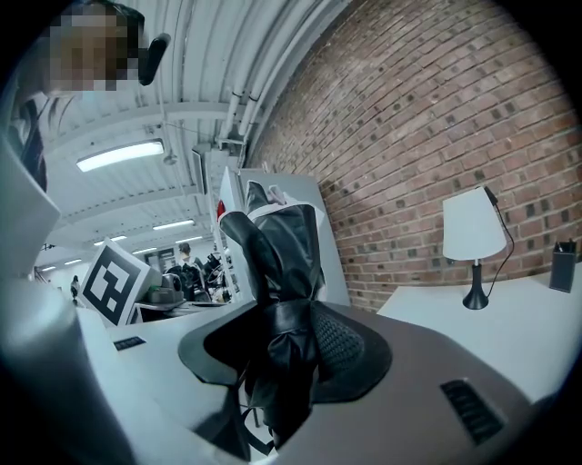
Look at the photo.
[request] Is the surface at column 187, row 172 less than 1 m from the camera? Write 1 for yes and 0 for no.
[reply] 0
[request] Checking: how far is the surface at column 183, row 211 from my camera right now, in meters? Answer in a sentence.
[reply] The surface at column 183, row 211 has a depth from the camera of 2.839 m.
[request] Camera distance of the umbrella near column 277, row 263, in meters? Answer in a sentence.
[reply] The estimated depth of the umbrella near column 277, row 263 from the camera is 0.097 m.
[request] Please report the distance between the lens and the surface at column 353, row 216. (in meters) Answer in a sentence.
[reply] The distance between the lens and the surface at column 353, row 216 is 0.738 m.
